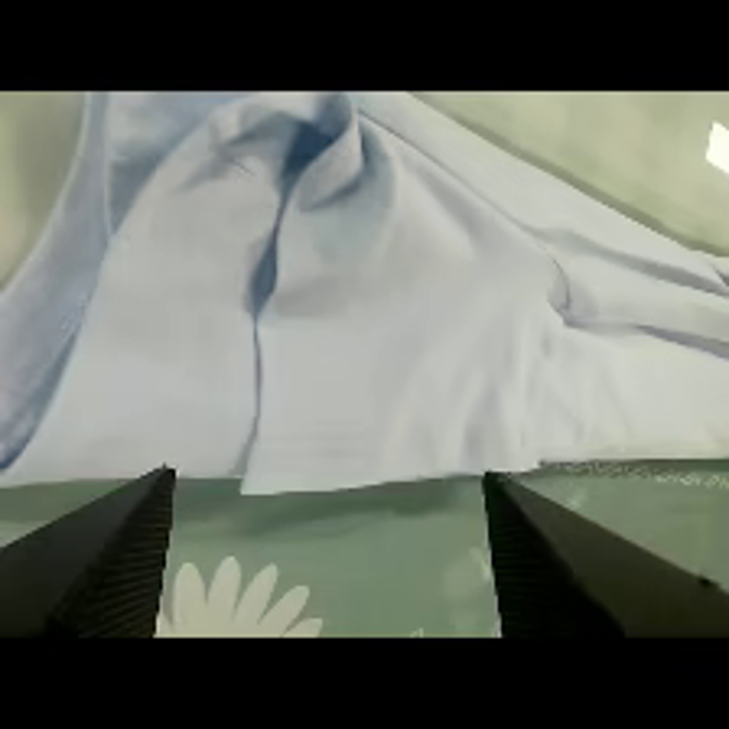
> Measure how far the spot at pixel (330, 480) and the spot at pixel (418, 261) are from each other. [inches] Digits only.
4.3
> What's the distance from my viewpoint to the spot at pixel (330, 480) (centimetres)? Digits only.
34.9
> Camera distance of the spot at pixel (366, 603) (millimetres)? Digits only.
369
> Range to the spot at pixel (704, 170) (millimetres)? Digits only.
517
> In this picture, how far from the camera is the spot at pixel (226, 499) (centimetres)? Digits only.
31.6
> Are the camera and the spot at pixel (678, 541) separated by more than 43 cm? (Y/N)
Y.
